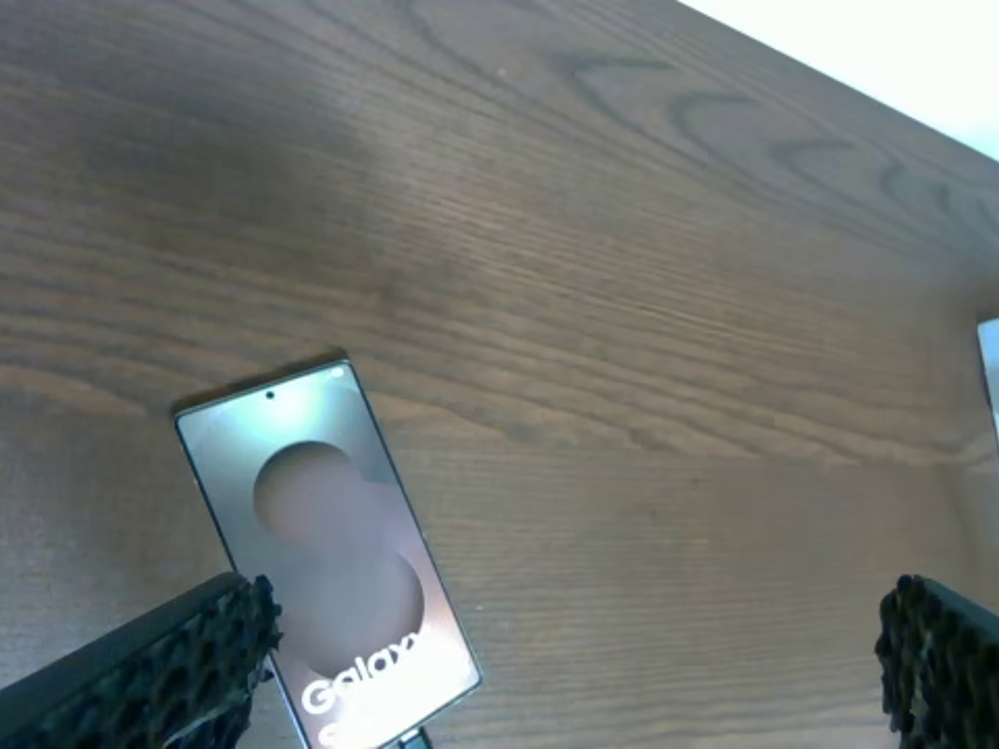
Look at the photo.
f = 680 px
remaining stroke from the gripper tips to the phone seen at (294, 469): 17.1cm.
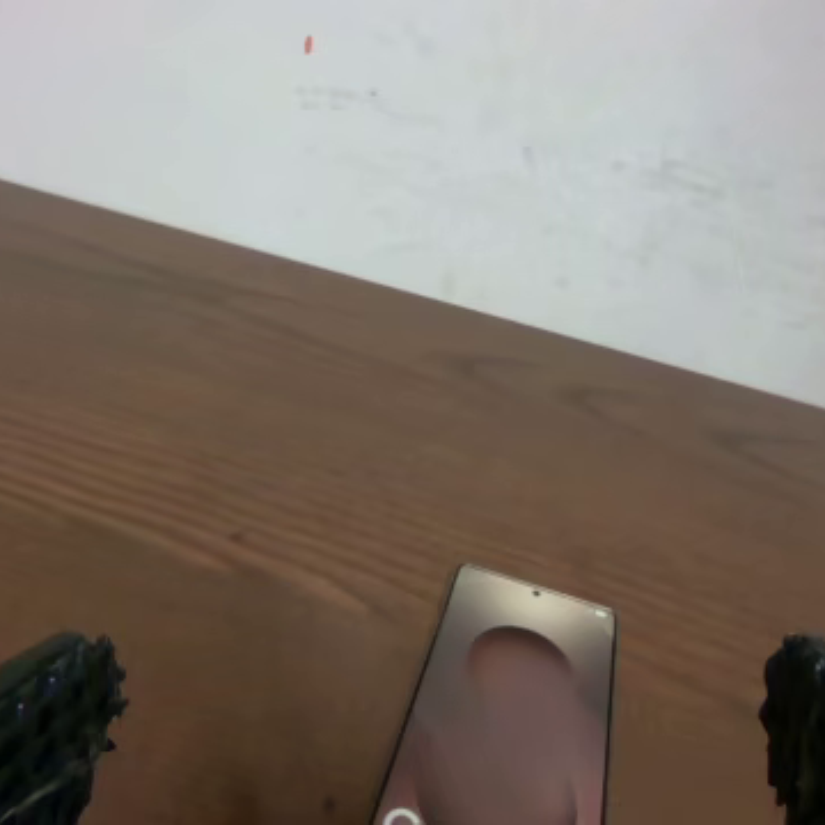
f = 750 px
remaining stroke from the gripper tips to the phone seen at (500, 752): 12.0cm.
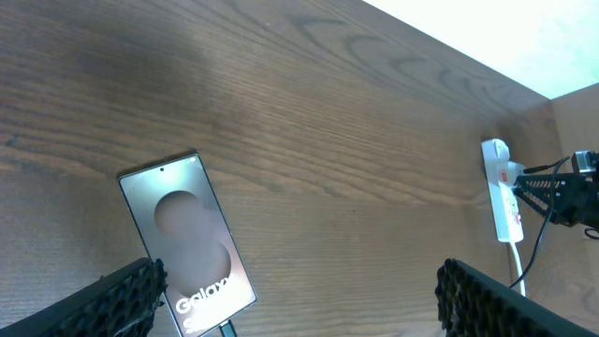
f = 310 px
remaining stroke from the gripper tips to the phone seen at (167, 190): 17.8cm.
